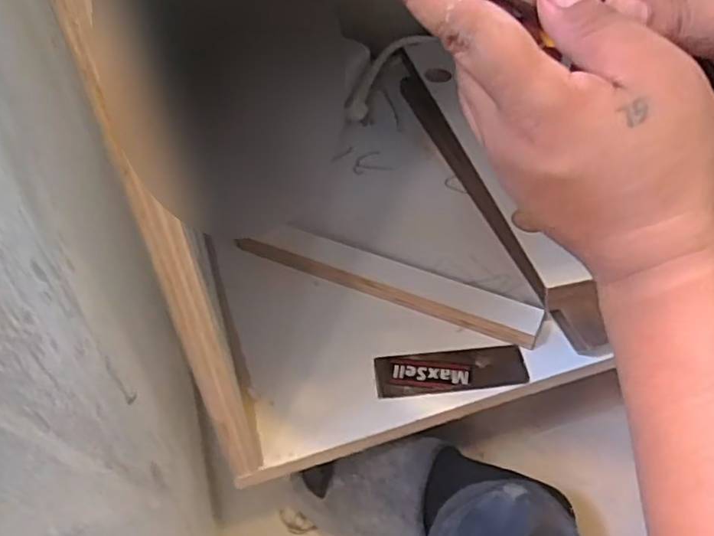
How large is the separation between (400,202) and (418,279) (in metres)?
0.13

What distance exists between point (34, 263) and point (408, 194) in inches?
20.22

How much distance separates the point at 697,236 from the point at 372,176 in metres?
0.53

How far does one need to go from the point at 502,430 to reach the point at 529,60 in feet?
1.69

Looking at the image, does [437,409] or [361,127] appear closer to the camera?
[437,409]

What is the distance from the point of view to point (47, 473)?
54.3 cm

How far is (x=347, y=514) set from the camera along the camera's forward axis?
55.5 centimetres

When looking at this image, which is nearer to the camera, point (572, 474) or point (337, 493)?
point (337, 493)

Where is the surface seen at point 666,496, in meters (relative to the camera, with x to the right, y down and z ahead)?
(0.109, 0.080, 0.213)

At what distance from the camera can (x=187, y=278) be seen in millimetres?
319

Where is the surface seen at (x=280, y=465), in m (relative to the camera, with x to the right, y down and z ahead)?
(-0.061, 0.157, 0.494)

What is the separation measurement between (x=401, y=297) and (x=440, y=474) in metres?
0.17

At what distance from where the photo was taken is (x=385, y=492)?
538mm

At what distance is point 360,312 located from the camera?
0.60 m

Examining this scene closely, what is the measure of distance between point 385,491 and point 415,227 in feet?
0.91

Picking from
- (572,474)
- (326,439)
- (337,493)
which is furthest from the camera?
(572,474)

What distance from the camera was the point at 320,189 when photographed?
697 mm

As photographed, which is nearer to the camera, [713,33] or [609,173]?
[609,173]

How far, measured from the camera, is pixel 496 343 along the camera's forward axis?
565 mm

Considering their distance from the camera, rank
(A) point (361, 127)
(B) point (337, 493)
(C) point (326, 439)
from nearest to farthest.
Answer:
(C) point (326, 439), (B) point (337, 493), (A) point (361, 127)

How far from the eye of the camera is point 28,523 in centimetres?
54.6

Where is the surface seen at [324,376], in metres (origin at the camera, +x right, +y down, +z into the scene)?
(-0.029, 0.097, 0.554)

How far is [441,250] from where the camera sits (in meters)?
0.64
